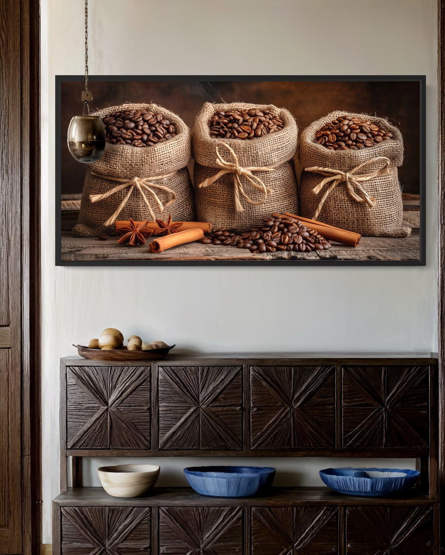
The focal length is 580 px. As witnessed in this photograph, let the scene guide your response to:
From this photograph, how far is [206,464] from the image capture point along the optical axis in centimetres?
291

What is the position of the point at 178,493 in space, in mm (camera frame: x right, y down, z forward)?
(-208, 1013, 2725)

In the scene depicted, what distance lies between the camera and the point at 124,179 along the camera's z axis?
2.93 meters

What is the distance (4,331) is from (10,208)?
0.63 metres

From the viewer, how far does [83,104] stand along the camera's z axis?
9.64 feet

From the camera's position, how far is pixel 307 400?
263 centimetres

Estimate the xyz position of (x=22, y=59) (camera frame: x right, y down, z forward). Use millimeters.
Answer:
(-1023, -1115, 2971)

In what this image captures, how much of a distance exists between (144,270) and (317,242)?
0.89 meters

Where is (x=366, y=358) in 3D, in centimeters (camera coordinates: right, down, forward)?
(66, 37, 265)

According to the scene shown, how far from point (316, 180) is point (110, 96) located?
113 centimetres

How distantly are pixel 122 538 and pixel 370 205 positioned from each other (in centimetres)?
195

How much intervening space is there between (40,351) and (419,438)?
190 cm

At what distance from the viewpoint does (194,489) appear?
270 cm

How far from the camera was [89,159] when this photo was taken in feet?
8.89

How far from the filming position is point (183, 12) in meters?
2.96

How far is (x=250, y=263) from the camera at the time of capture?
2.93 m

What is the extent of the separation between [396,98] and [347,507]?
6.51ft

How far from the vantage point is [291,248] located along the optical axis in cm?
292
